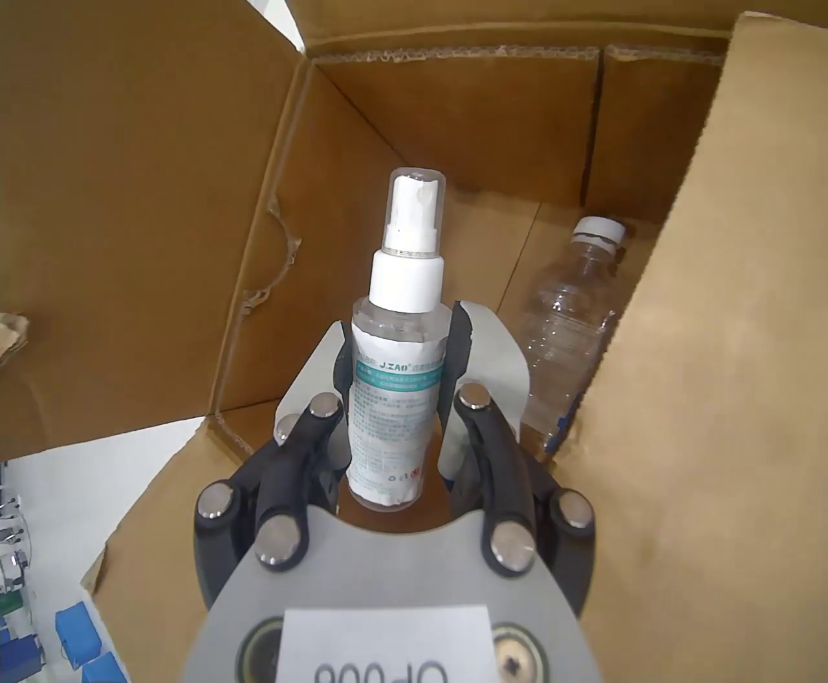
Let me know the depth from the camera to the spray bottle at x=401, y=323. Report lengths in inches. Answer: 4.4 in
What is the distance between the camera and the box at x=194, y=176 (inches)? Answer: 5.9 in
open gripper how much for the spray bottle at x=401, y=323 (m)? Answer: 0.034 m
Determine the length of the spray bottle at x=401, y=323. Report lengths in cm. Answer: 14.2 cm
